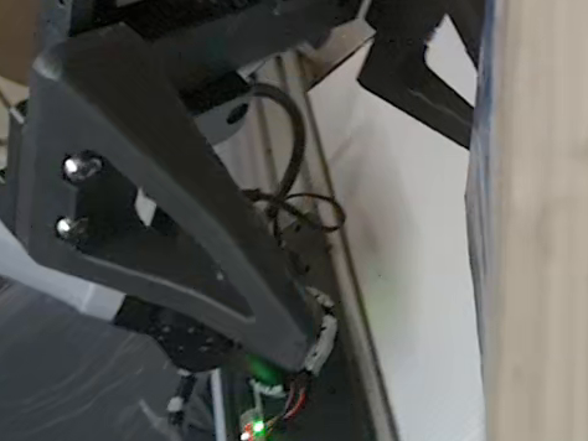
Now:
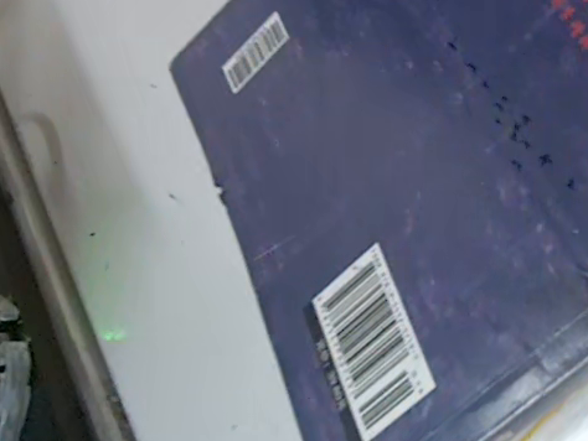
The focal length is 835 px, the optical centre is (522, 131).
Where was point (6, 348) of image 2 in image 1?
[326, 319]
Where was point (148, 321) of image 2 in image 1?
[407, 325]
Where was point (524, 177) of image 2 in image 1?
out of view
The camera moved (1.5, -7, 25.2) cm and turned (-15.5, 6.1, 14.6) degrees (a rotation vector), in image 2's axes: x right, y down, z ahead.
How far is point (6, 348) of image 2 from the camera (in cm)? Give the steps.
Same point in image 1: (326, 319)
Lens distortion: small, but non-square pixels can throw off triangulation
Depth ~ 30.4 cm
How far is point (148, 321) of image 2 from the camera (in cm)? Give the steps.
Same point in image 1: (407, 325)
Lens distortion: small, but non-square pixels can throw off triangulation
Depth ~ 29.7 cm
